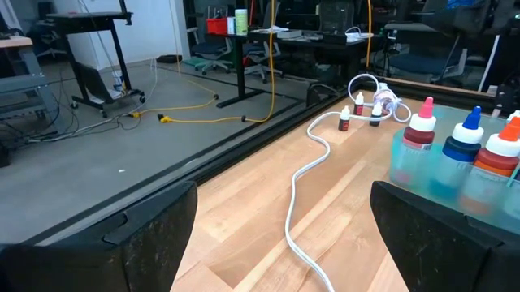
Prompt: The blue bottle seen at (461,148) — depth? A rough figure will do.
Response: 297 millimetres

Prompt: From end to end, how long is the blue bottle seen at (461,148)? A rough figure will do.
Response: 116 millimetres

